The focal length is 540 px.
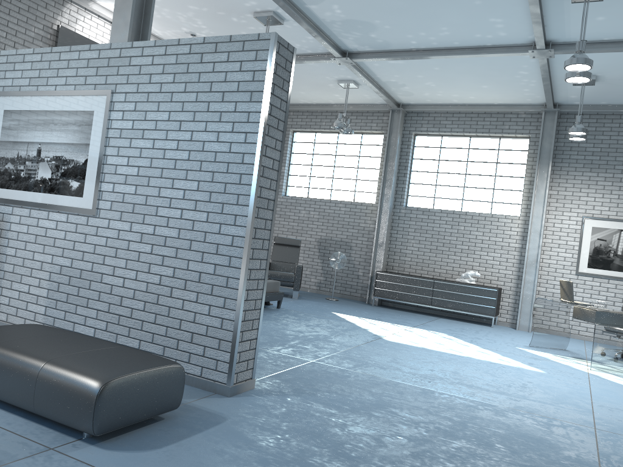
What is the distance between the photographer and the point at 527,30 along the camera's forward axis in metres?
6.60

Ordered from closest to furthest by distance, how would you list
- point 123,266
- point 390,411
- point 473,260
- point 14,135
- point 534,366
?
point 390,411
point 123,266
point 14,135
point 534,366
point 473,260

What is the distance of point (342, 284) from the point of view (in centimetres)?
1121

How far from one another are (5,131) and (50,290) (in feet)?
5.12

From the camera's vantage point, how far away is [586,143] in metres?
9.38

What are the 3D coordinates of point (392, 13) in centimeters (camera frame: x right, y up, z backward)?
(100, 270, -662)

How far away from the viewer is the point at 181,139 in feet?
13.0

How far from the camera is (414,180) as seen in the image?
10885mm

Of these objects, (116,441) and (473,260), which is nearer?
(116,441)

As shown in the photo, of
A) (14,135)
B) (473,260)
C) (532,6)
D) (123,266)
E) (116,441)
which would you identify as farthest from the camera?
(473,260)

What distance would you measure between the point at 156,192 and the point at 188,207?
33 cm

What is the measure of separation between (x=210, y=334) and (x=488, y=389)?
2.60 meters

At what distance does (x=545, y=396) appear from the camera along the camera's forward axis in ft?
15.8

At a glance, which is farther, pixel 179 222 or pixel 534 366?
pixel 534 366

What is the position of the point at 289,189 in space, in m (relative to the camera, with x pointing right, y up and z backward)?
(-0.50, 0.99, -12.14)

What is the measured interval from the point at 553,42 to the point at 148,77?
526 centimetres

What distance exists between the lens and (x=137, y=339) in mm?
4041

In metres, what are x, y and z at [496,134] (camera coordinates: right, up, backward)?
(3.45, 1.85, -10.05)

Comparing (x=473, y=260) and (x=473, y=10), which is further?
(x=473, y=260)

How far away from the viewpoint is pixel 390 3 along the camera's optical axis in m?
6.35

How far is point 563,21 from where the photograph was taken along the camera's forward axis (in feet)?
20.5

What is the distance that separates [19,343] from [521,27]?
630 cm

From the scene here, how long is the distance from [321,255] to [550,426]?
306 inches
